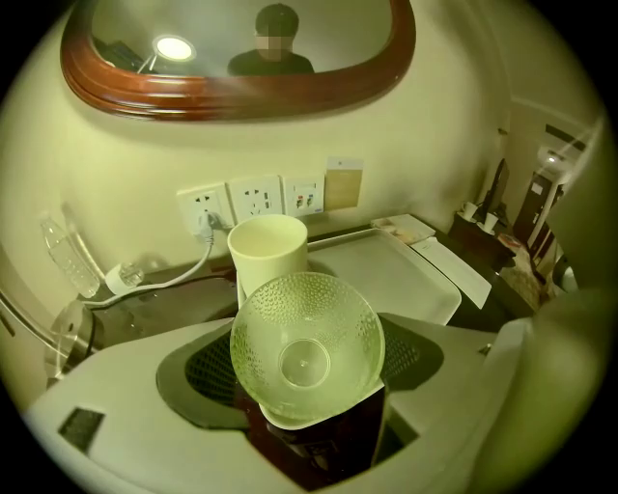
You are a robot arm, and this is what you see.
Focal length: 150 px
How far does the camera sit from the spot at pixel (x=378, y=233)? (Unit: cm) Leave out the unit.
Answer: 31.8
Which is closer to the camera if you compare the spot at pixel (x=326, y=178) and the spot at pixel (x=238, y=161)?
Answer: spot at pixel (x=238, y=161)
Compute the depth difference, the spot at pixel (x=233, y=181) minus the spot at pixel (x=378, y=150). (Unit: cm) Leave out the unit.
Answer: -6.9
